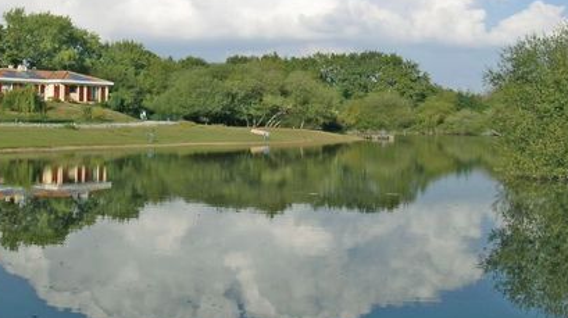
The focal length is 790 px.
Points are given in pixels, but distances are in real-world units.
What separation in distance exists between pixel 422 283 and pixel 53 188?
66.4ft

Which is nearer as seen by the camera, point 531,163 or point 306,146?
point 531,163

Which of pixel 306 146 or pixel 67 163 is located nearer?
pixel 67 163

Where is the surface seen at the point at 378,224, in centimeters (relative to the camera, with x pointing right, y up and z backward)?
(297, -205, -2519)

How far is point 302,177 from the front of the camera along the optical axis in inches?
1649

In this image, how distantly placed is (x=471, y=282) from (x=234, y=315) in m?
5.81

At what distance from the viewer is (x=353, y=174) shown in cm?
4455

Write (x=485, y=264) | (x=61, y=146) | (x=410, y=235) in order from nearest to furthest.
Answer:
1. (x=485, y=264)
2. (x=410, y=235)
3. (x=61, y=146)

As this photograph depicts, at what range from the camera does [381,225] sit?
81.8 feet

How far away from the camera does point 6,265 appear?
56.4 ft

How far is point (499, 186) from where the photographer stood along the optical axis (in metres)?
38.9

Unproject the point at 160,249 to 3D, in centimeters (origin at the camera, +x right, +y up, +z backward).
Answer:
(-307, -223, -1963)

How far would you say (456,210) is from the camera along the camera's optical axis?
29.4 meters

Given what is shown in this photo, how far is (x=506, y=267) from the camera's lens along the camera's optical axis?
1844cm

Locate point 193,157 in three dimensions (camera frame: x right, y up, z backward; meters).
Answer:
(-6.23, 0.11, -54.33)

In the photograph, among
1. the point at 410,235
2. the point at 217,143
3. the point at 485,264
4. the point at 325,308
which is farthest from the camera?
the point at 217,143

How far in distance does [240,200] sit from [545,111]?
18.1m

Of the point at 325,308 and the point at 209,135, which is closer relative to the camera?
the point at 325,308

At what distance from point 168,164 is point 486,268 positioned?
102 feet

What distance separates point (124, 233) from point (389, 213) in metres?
10.2

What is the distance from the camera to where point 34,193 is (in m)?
30.4

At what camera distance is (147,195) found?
102 feet

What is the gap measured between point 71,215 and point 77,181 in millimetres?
11246
